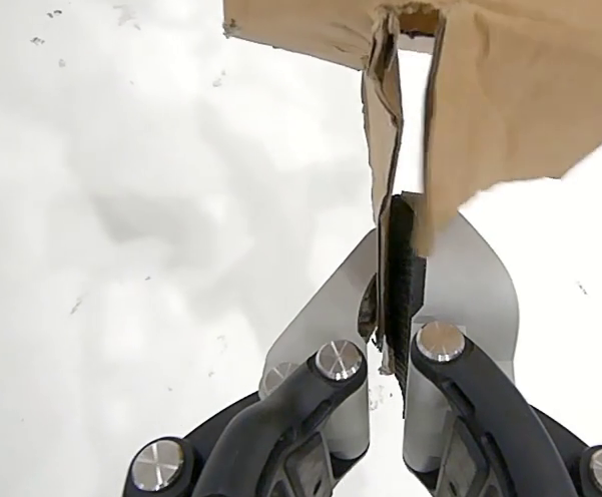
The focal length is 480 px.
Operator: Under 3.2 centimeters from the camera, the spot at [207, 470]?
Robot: No.
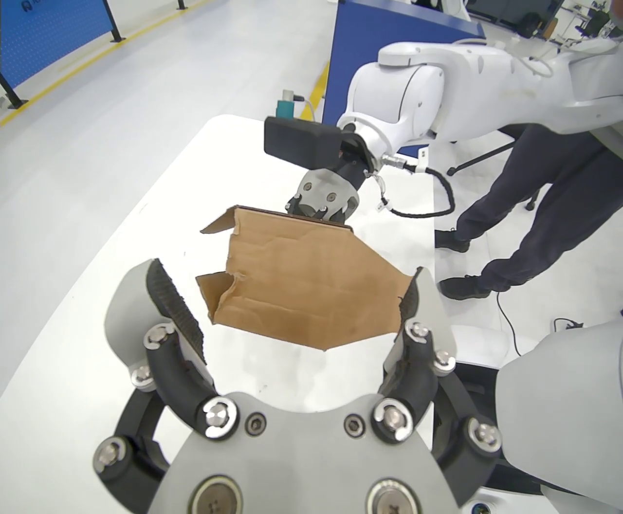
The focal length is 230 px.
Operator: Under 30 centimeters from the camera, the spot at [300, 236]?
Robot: Yes.
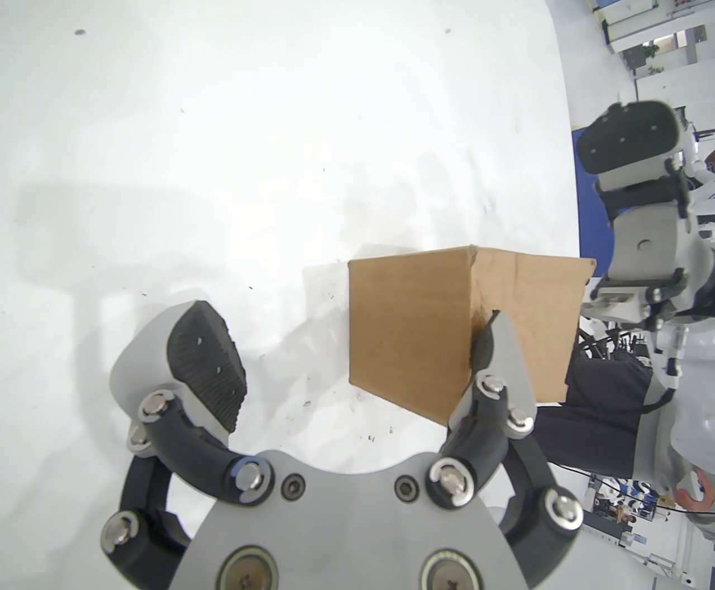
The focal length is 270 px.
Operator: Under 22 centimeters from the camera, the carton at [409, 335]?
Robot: Yes.
